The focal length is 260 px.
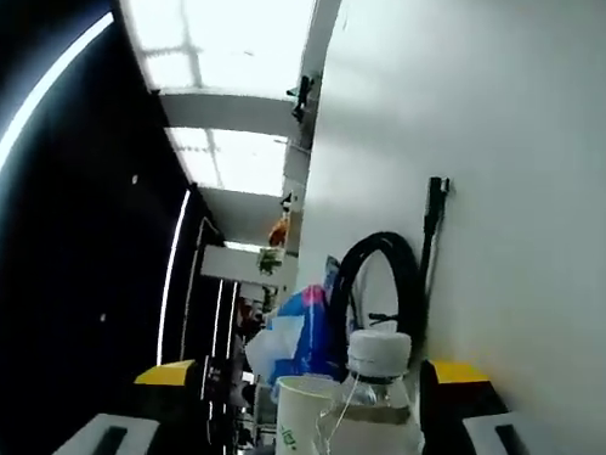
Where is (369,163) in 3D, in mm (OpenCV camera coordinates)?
(79, -77, 294)

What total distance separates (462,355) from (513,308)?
37 mm

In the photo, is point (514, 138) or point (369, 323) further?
point (369, 323)

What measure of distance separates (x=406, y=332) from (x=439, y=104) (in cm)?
15.7

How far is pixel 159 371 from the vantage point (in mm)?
82

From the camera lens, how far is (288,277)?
3.202 m

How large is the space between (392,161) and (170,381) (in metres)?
0.235

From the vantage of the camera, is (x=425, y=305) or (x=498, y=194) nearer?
(x=498, y=194)

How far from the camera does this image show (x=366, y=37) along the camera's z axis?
0.408 m

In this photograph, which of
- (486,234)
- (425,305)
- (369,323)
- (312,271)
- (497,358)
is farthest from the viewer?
(312,271)

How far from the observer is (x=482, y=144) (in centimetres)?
10.3

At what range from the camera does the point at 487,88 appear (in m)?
0.096

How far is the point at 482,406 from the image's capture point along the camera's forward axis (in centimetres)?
5.3

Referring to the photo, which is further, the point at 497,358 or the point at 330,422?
the point at 330,422

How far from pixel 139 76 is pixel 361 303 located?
363.1 centimetres

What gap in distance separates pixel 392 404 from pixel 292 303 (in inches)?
8.31

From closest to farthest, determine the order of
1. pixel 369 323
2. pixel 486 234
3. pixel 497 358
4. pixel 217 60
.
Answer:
pixel 497 358 → pixel 486 234 → pixel 369 323 → pixel 217 60

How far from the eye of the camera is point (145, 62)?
2.197m

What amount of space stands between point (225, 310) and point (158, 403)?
19.680 feet

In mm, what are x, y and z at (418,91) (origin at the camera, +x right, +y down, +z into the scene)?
(96, -118, 182)

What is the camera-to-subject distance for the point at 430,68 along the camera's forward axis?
0.527 feet

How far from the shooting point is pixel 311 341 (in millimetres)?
248

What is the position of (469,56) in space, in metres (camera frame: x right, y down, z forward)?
(0.102, -0.111, 0.109)
